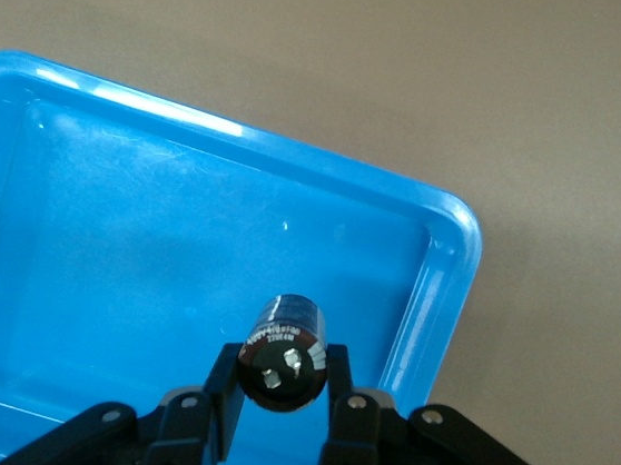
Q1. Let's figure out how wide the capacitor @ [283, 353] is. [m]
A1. 0.028 metres

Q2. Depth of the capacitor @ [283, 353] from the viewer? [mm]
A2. 140 millimetres

